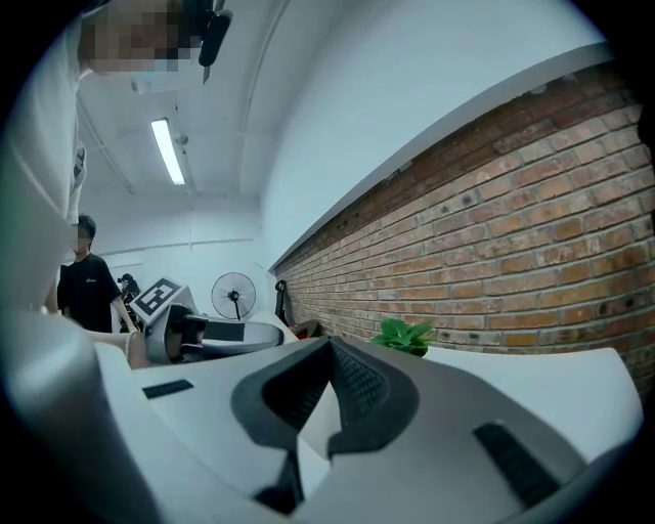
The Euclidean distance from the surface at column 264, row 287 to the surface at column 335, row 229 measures 2361 mm.
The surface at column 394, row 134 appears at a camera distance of 449 mm.
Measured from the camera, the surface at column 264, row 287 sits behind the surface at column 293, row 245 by 1436 mm.
